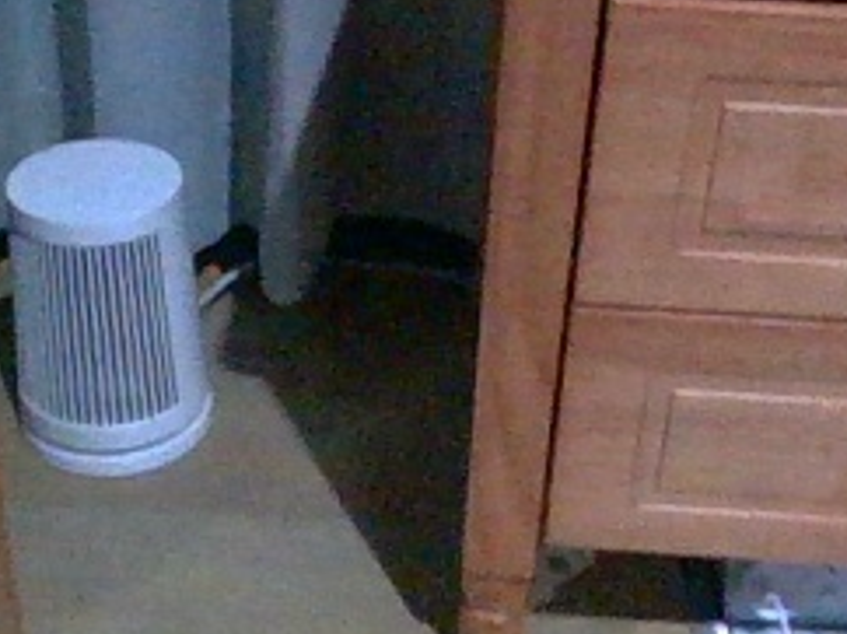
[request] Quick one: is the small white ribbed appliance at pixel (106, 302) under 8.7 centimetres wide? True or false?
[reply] false
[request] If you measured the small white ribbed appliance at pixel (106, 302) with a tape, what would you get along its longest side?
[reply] ~22.0 centimetres
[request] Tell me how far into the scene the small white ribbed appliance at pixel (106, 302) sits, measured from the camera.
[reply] ~86.7 centimetres
